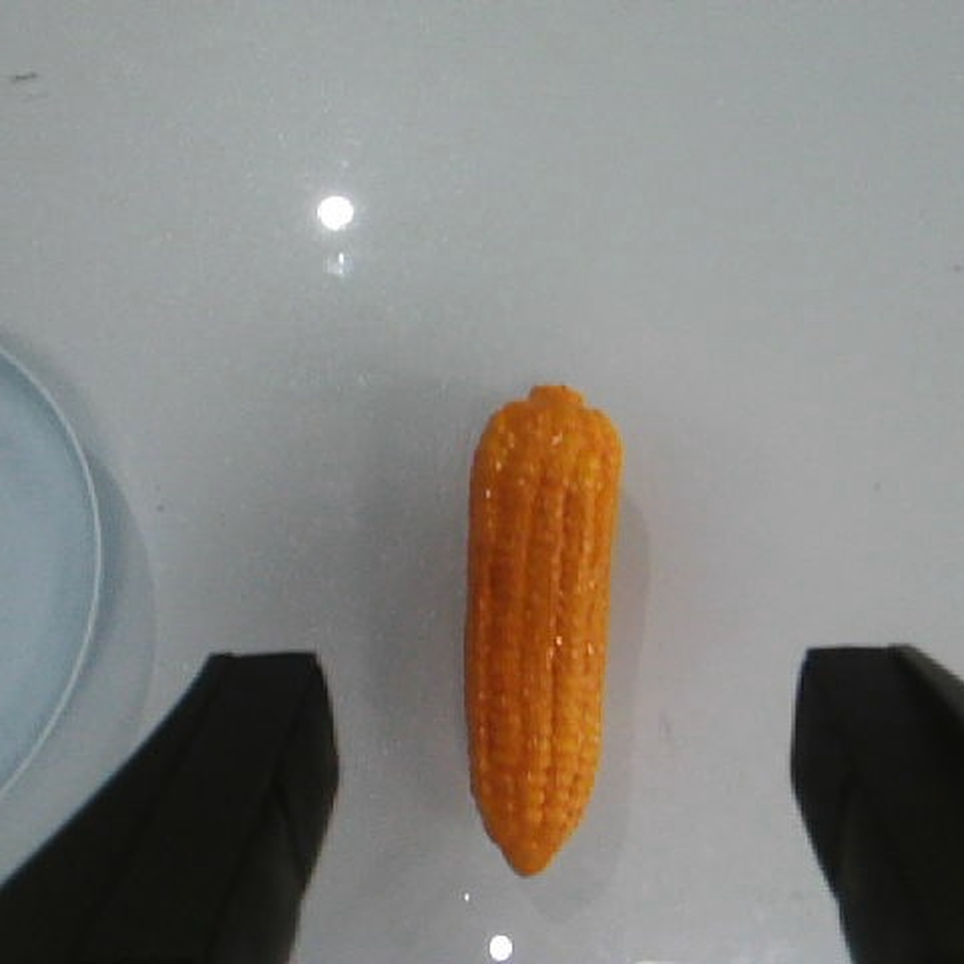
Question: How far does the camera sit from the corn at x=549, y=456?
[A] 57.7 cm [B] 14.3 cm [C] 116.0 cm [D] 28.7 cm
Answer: D

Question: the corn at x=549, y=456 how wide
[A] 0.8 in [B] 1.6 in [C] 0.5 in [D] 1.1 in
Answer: B

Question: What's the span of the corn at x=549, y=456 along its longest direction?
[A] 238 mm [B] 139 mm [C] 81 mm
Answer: B

